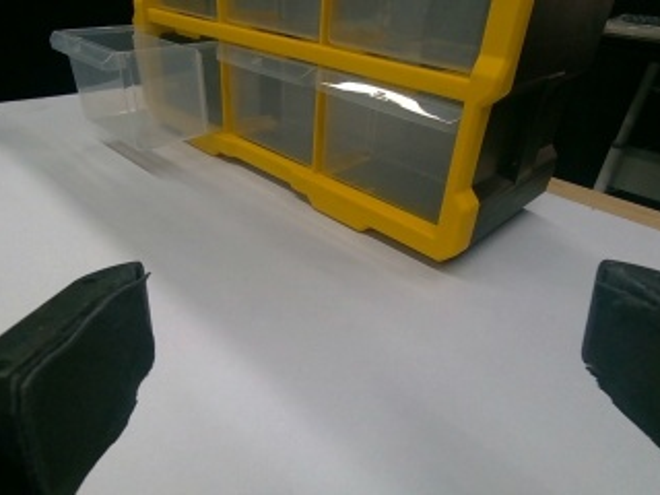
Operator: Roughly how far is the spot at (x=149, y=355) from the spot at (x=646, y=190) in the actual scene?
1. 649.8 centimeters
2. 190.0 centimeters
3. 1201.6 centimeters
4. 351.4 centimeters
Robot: 2
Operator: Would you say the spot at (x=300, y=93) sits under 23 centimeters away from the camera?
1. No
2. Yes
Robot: 1
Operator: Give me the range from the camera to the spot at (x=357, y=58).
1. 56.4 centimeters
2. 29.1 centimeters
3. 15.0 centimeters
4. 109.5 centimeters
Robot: 2
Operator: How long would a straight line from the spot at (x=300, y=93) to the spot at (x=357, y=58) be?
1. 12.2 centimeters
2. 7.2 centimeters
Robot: 2
